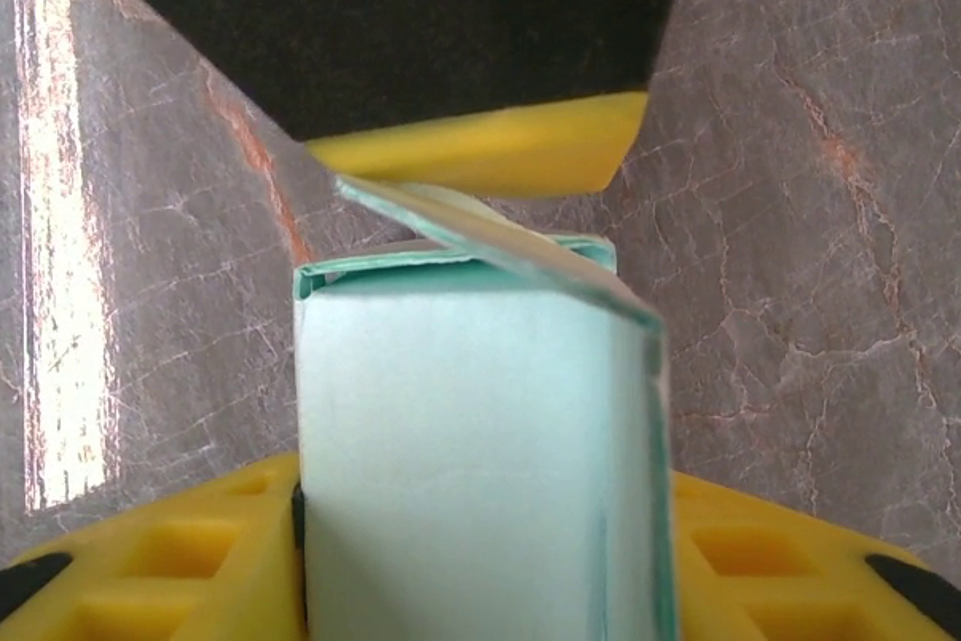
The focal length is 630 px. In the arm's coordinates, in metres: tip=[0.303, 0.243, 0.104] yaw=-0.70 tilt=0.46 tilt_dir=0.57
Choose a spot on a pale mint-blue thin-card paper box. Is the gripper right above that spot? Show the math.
Pale mint-blue thin-card paper box: pixel (483, 365)
Spot straight below the gripper: (466, 487)
Gap right in the image ≈ -0.002 m
Gap up in the image ≈ 0.024 m
Image right, in the arm's axes = (cos(yaw), sin(yaw)) = (cos(-0.70), sin(-0.70)) = (0.765, -0.644)
Image up, in the arm's axes = (-sin(yaw), cos(yaw)) = (0.644, 0.765)
Move = gap right * image right + gap up * image up = -0.002 * (0.765, -0.644) + 0.024 * (0.644, 0.765) = (0.014, 0.020) m
New position = tip + move = (0.303, 0.243) + (0.014, 0.020) = (0.317, 0.263) m
Distance to move = sqrt(0.014^2 + 0.020^2) = 0.024 m
Lined up (within 0.02 m)? 0.024 >= 0.02, so no
